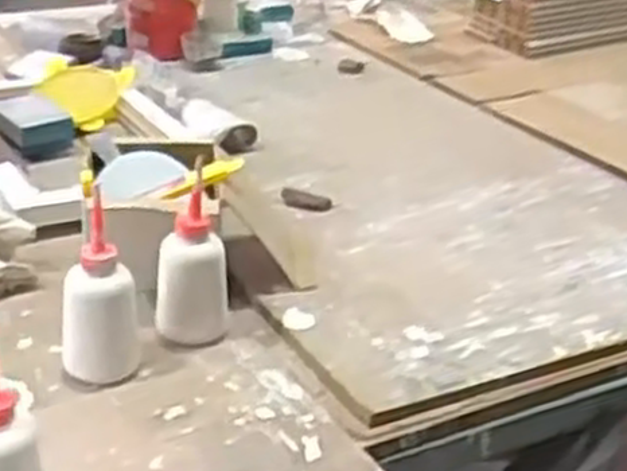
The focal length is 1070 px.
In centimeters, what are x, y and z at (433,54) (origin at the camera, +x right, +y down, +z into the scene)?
(19.2, -29.0, 172.9)

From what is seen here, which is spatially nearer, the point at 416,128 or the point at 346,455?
the point at 346,455

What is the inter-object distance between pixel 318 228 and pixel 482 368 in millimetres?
284

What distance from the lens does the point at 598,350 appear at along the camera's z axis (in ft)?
3.312

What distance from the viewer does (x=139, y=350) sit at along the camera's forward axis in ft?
3.001

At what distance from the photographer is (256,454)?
82.4cm

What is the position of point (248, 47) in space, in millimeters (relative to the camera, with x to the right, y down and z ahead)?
(-97, -280, 1596)

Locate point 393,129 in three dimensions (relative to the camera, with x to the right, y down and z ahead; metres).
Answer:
(0.105, -0.139, 1.421)

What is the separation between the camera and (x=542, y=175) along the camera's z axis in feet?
4.323

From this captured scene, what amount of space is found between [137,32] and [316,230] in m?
0.608

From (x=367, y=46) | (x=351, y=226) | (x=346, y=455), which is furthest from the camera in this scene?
(x=367, y=46)

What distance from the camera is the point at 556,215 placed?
1.227 metres

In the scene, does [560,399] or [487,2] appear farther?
[487,2]

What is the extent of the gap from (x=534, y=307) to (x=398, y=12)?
0.889 meters

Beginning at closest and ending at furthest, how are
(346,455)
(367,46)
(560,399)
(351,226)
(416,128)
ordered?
(346,455) < (560,399) < (351,226) < (416,128) < (367,46)

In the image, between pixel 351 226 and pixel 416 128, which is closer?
pixel 351 226

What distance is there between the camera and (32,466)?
28.21 inches

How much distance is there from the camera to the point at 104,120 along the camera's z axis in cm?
137.1

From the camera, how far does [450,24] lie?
1852mm

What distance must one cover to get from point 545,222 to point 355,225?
21.6cm

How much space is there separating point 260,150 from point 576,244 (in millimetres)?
410

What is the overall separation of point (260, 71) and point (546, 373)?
2.436ft

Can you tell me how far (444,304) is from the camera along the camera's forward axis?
1.039m
